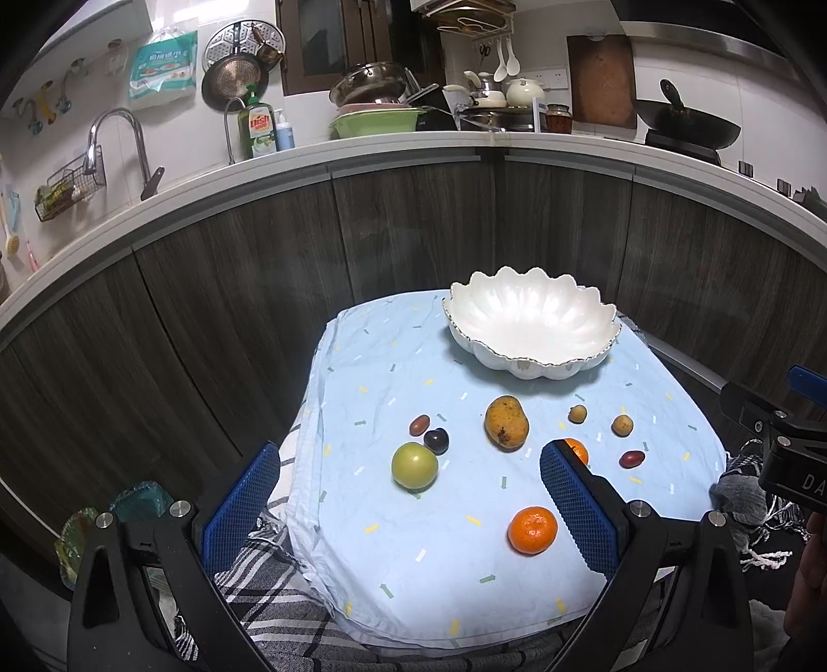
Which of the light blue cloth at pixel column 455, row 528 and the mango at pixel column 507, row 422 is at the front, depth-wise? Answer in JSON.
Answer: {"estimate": "light blue cloth"}
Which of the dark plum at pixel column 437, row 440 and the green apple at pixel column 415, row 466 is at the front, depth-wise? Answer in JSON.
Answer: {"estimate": "green apple"}
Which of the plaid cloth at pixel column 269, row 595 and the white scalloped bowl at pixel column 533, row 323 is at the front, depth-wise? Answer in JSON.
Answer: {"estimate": "plaid cloth"}
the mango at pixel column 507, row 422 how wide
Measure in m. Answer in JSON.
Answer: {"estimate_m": 0.049}
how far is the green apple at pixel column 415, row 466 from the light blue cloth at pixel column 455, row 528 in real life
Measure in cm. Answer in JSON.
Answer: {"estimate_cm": 7.5}
